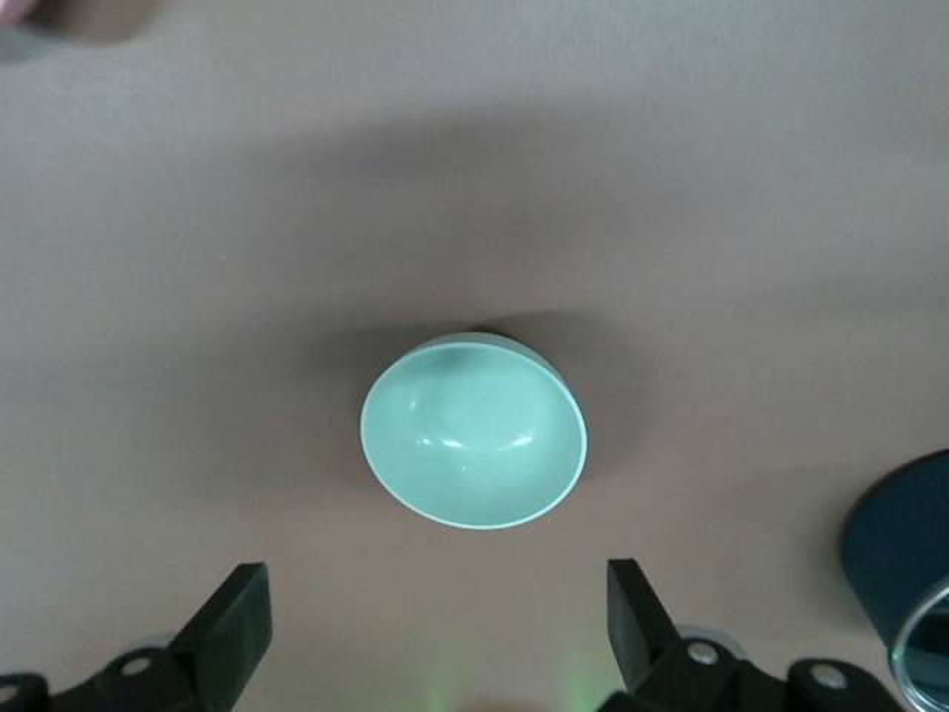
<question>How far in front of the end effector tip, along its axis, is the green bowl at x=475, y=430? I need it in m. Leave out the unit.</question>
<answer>0.227</answer>
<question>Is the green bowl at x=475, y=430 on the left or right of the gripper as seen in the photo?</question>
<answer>right</answer>
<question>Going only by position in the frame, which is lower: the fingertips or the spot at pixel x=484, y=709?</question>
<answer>the spot at pixel x=484, y=709</answer>
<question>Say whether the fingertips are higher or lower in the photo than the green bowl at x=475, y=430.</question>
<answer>lower</answer>
